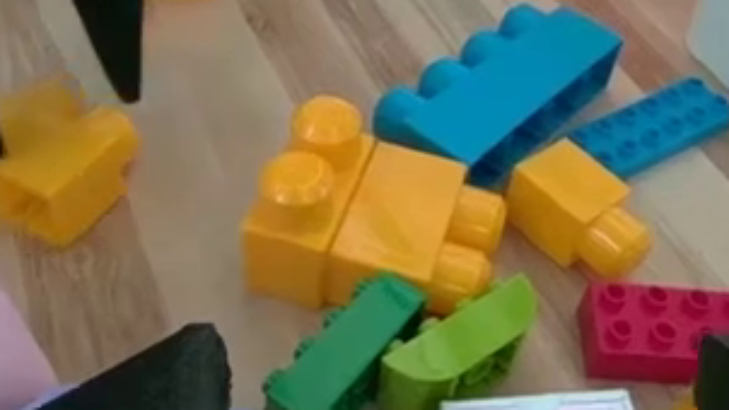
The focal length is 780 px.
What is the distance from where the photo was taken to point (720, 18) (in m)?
0.400

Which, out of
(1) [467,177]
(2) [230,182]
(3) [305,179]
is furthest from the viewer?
(2) [230,182]

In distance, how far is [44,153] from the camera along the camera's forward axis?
1.015ft

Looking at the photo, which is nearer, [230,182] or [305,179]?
[305,179]

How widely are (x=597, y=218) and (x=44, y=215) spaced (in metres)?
0.214

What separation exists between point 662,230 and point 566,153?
0.060 m

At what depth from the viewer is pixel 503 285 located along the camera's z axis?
0.917 feet

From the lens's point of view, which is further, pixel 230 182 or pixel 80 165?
pixel 230 182

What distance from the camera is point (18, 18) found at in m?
0.414

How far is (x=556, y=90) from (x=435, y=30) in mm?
102

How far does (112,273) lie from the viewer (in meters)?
0.311

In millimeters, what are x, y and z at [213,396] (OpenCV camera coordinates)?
(-20, 25, 103)

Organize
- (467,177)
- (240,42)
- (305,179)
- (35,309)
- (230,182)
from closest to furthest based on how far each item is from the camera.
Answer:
(305,179) < (35,309) < (467,177) < (230,182) < (240,42)

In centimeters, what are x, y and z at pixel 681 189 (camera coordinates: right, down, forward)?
(14.8, -0.7, 36.2)

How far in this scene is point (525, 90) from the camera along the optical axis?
13.90 inches

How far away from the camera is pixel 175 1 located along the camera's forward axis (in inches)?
17.08

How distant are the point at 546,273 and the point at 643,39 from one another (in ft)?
0.609

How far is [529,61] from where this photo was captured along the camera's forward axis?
368mm

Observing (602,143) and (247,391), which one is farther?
(602,143)

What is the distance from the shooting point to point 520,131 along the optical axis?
353mm

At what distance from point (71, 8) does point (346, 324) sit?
0.261m

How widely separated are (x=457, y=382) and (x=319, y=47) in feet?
0.713

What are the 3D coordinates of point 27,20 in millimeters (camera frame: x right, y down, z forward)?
(-174, -95, 415)
